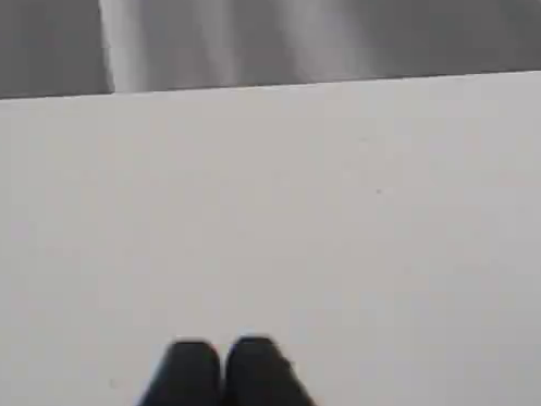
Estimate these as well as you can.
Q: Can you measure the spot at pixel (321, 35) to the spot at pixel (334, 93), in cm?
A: Roughly 42.4 centimeters.
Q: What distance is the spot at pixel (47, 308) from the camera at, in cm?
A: 45.6 centimeters, roughly.
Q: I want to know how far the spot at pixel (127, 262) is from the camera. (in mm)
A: About 488 millimeters.
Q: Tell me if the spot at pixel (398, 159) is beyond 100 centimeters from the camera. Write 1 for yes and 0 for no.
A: 0
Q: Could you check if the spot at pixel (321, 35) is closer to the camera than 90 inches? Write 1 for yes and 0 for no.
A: 1
